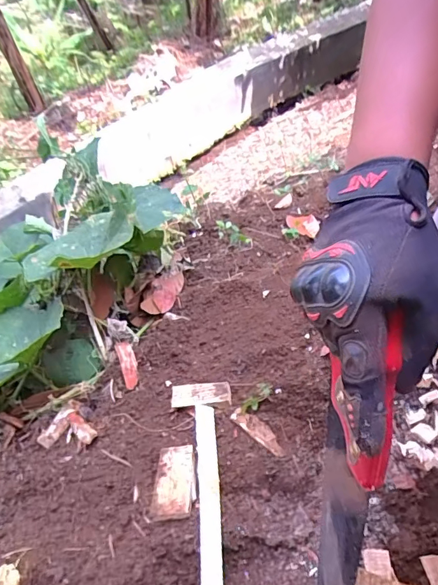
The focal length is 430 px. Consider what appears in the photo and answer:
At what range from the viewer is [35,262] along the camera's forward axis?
77.9cm

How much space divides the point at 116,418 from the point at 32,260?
1.093 ft

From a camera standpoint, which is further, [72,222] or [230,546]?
[72,222]

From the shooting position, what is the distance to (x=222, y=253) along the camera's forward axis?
38.50 inches

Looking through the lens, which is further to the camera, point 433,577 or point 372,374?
point 433,577

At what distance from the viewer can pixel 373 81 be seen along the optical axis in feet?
1.070

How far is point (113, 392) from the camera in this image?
688 mm

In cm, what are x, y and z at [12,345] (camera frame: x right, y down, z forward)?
(-36.2, 9.2, 75.6)

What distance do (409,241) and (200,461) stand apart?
43.5 cm

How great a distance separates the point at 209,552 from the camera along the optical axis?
51.3 centimetres

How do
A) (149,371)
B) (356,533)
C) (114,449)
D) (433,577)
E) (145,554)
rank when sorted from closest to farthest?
1. (356,533)
2. (433,577)
3. (145,554)
4. (114,449)
5. (149,371)

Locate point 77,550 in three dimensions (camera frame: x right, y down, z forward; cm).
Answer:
(-17.9, 32.6, 54.7)

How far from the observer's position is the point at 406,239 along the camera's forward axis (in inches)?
10.39

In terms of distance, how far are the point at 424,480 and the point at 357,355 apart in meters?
0.371

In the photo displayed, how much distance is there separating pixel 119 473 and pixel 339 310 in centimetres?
46.7

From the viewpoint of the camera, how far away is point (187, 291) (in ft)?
2.720

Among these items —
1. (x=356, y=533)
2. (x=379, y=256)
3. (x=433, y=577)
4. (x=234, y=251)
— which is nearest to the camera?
(x=379, y=256)

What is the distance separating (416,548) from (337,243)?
41.1cm

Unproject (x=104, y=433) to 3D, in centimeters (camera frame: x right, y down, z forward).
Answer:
(-17.3, 21.2, 65.3)

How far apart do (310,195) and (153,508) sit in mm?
943

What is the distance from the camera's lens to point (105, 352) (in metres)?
0.734

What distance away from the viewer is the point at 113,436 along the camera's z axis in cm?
64.3

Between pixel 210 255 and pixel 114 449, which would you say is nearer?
pixel 114 449
